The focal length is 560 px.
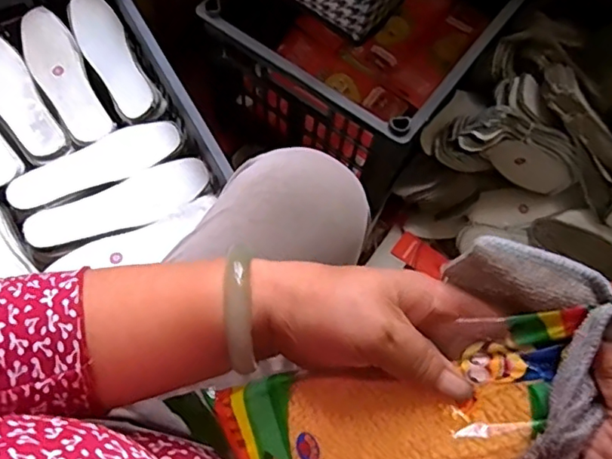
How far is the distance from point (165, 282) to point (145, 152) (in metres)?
0.46

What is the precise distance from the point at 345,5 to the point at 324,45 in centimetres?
27.1

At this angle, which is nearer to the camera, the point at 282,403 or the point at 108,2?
the point at 282,403

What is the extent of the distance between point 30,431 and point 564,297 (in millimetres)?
256

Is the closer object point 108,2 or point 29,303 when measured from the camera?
point 29,303

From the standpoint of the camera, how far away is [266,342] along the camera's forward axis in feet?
0.99

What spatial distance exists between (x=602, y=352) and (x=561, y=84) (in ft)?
2.15

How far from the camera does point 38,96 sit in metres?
0.75

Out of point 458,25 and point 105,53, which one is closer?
point 105,53

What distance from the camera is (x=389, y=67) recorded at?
0.98 metres

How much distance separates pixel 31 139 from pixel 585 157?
2.612 feet

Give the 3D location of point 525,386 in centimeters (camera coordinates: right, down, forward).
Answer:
(10.6, 7.6, 27.5)

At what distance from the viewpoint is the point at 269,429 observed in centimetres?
30.5

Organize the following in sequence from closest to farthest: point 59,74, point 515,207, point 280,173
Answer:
point 280,173 → point 59,74 → point 515,207

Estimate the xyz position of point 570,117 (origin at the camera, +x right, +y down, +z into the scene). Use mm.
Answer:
(382, -162, 844)

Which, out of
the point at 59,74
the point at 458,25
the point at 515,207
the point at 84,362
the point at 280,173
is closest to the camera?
the point at 84,362

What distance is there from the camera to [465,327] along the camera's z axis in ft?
0.95

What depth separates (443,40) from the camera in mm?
1002

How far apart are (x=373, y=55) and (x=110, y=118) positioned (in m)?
0.48

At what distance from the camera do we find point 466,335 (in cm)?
29.0

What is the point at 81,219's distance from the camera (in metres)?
0.67

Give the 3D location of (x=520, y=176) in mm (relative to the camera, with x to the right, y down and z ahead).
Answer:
(327, -81, 883)

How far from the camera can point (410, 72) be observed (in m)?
0.97
